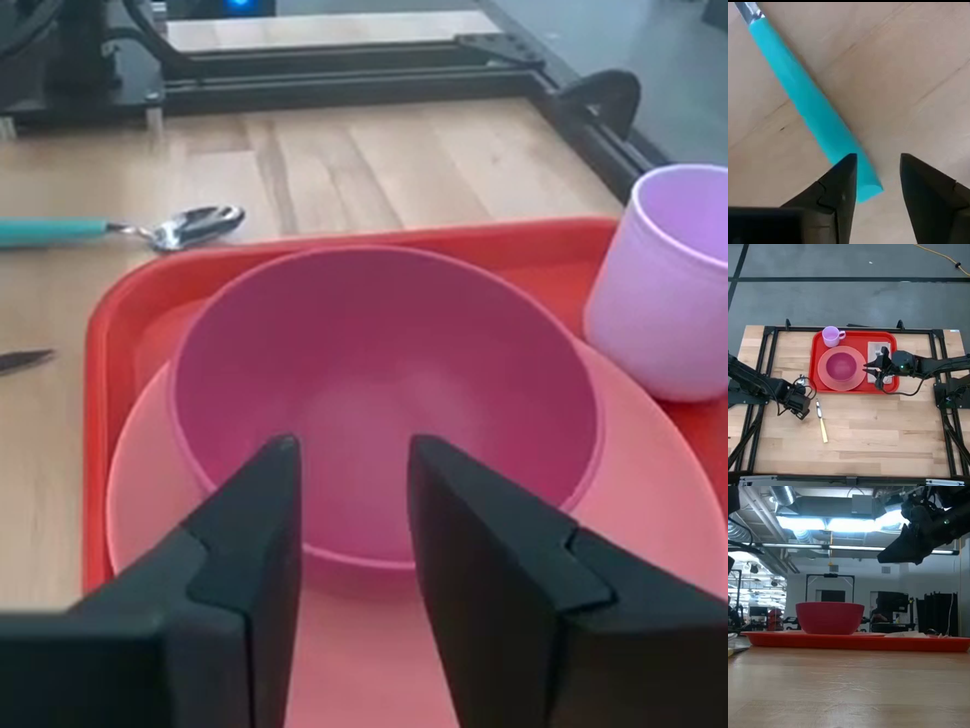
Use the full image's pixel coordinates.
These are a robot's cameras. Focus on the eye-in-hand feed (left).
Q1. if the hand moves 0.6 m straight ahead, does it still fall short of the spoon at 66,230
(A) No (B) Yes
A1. (A)

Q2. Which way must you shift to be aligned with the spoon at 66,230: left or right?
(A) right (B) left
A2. (B)

